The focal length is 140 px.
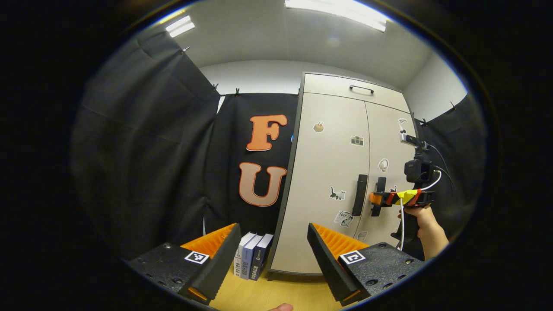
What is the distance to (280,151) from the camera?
98.7cm

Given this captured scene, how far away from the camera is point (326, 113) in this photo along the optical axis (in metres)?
0.460

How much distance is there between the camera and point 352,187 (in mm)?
384

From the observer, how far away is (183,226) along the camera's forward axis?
643mm

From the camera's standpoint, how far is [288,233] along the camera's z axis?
388mm

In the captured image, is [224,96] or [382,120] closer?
[382,120]

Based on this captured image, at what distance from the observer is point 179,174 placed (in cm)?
67.9

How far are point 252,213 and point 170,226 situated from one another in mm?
611

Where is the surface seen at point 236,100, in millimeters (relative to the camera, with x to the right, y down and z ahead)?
(-337, -562, 1079)

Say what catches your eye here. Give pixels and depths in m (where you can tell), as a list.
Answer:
- small handle [361,89]: 0.461 m
- beige double-door shoe cabinet [337,172]: 0.405 m
- wooden floor [276,293]

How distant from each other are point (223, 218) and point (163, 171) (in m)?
0.611

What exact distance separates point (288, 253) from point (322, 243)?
0.406 meters

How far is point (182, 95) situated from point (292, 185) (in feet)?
2.739

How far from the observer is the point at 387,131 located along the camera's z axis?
39.6cm

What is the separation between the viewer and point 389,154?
14.93 inches

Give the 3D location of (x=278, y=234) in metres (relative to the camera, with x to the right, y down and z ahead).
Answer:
(0.008, 0.292, 0.395)

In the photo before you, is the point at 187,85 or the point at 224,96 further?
the point at 224,96

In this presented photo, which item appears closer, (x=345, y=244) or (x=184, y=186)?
(x=345, y=244)
